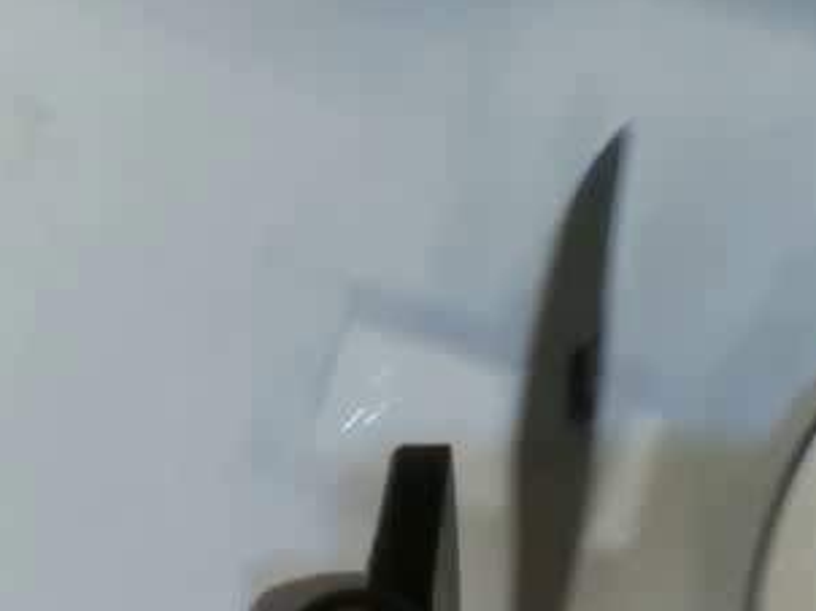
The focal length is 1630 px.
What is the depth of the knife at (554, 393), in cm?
36.2
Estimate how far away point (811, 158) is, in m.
0.355
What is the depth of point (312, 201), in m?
0.379
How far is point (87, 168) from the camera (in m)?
0.392
